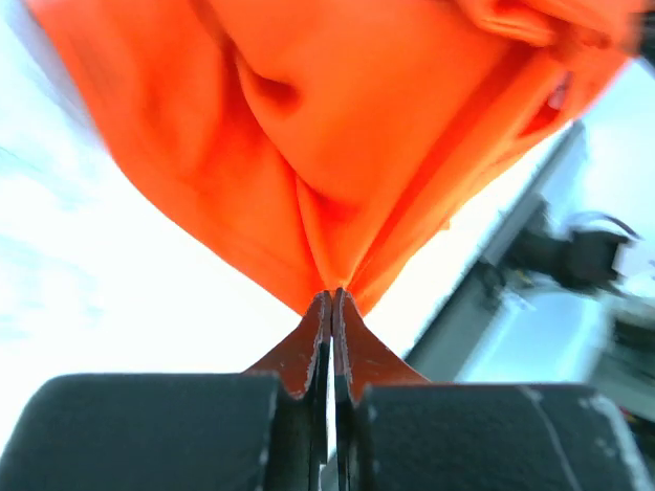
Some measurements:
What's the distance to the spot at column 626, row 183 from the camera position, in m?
The spot at column 626, row 183 has a depth from the camera of 0.76 m.

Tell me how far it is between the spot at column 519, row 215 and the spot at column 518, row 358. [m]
Measured in 3D, the distance from the spot at column 519, row 215 to the spot at column 518, row 358 is 0.25 m.

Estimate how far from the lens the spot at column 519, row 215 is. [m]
The depth at the spot at column 519, row 215 is 0.60 m.

